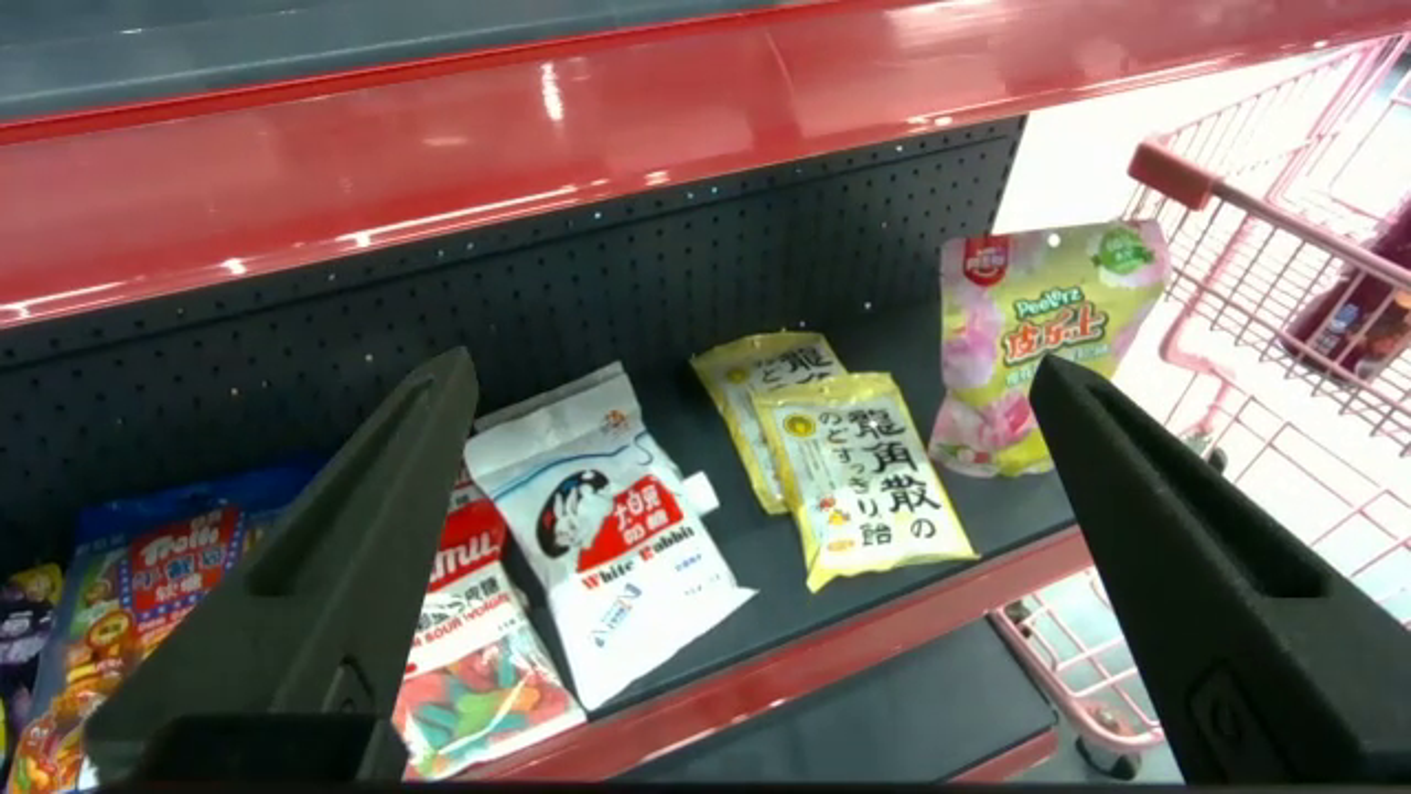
From this photo, how wide is the white snack bag seen at (569, 466) in metres?
=> Best guess: 0.121 m.
depth of the white snack bag seen at (569, 466)
In metres, please.
=> Roughly 0.549 m.
Say how far the cart seen at (1262, 263) is from the white snack bag seen at (569, 466). In metres, please.
=> approx 0.531 m
